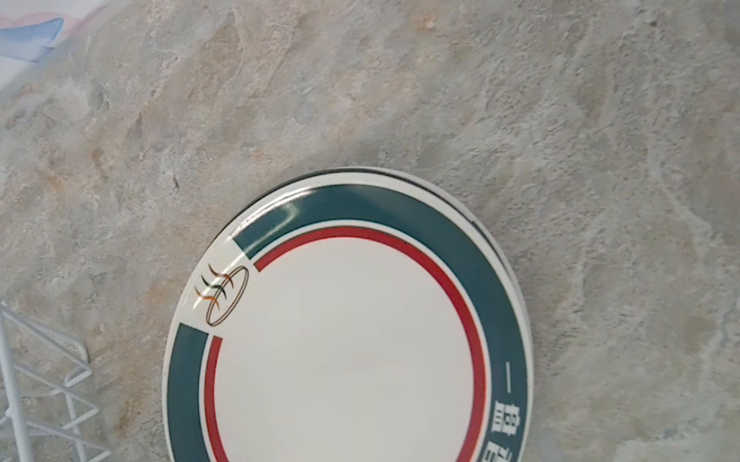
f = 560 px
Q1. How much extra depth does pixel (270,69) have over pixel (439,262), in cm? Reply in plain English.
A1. Subtracting the depth of pixel (439,262) from that of pixel (270,69) gives 9.3 cm.

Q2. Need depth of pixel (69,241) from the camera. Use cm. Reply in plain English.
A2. The z-distance from the camera to pixel (69,241) is 36.9 cm.

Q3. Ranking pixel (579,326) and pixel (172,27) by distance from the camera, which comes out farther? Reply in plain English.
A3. Ranking pixel (579,326) and pixel (172,27) by depth, the farther comes out as pixel (172,27).

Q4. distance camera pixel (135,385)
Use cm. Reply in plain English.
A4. Measured from the camera, pixel (135,385) is 31.9 cm away.

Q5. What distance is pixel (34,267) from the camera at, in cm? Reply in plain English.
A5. The photo places pixel (34,267) at a depth of 37.5 cm.

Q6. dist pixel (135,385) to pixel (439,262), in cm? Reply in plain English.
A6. The real-world distance between pixel (135,385) and pixel (439,262) is approximately 19.8 cm.

